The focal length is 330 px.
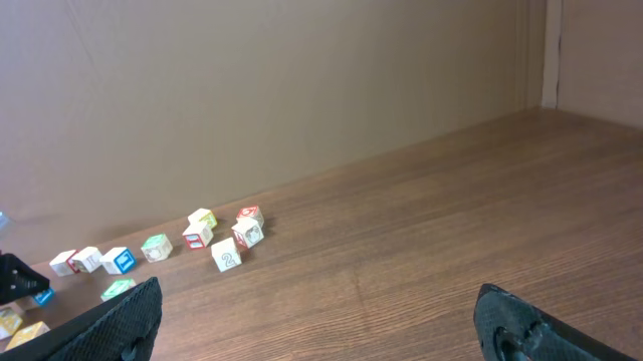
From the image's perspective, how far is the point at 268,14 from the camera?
20.19 inches

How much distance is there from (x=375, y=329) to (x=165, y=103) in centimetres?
47.5

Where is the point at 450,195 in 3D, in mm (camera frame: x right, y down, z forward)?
(185, 21, 454)

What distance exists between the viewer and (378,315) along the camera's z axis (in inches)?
12.22

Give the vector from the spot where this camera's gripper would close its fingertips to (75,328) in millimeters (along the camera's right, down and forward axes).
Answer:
(-48, -5, -30)

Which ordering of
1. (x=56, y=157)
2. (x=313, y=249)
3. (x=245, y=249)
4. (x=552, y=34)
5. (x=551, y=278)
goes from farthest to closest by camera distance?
(x=552, y=34), (x=56, y=157), (x=245, y=249), (x=313, y=249), (x=551, y=278)

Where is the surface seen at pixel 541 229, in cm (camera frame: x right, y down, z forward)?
(24.3, 5.4, 35.3)

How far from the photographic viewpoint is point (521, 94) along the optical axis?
0.640 metres

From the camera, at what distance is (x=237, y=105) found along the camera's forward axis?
22.17 inches

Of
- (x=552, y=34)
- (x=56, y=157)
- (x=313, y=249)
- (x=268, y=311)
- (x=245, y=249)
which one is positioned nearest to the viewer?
(x=268, y=311)

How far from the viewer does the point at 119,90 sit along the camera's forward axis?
52.3cm

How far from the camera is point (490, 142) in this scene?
561 millimetres

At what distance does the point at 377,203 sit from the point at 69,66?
51.5 centimetres

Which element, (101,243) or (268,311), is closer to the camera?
(268,311)

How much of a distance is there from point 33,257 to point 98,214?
0.160m

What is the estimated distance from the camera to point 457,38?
577 mm

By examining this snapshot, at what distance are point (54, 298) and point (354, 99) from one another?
1.887ft

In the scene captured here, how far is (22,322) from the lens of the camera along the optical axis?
455 mm

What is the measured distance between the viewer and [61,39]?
0.481 metres

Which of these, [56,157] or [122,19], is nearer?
[122,19]

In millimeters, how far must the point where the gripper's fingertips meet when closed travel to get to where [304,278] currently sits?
300

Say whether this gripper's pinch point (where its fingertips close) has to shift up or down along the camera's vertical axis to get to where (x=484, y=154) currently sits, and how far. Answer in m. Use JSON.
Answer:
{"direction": "up", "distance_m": 0.075}

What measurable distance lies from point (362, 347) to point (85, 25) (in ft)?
1.875

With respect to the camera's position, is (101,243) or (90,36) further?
(101,243)

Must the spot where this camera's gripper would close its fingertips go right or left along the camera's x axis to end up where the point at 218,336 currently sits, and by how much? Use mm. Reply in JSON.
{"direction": "left", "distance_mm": 104}

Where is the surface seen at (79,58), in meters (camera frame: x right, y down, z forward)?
(-0.366, -0.186, 0.495)

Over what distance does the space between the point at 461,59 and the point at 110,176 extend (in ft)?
2.202
